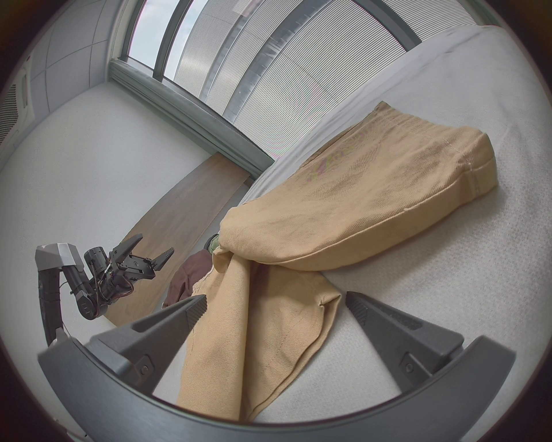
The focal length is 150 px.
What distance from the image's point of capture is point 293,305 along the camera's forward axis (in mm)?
100

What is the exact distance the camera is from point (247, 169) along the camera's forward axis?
4.352ft

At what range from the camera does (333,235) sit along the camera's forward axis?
0.252ft

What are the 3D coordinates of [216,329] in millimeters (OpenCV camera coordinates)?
(-45, 83, 94)

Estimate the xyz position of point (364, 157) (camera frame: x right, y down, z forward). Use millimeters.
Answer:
(89, -63, 127)

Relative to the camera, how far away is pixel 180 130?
1.161 meters

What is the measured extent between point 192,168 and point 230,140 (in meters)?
0.402

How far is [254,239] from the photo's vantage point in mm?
126

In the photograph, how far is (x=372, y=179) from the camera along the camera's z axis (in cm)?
9.1

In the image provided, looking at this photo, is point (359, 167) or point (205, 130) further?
point (205, 130)

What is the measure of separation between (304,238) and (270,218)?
4.9 centimetres

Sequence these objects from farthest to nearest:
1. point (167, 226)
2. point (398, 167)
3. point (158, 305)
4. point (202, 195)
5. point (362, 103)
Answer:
point (202, 195)
point (167, 226)
point (158, 305)
point (362, 103)
point (398, 167)

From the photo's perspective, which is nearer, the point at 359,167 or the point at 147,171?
the point at 359,167

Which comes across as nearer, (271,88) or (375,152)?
(375,152)

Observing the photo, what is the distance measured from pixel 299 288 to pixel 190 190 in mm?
1144

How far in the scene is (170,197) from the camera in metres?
0.906

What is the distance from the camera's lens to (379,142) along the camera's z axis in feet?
0.392

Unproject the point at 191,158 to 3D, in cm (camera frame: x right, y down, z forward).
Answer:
(-73.7, -54.9, 115.2)

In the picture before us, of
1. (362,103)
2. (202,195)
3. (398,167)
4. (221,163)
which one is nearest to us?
(398,167)

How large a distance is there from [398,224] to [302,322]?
79mm

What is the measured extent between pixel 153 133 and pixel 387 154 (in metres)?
1.673

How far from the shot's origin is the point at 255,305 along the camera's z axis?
5.00 inches

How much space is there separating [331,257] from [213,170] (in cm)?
131.6
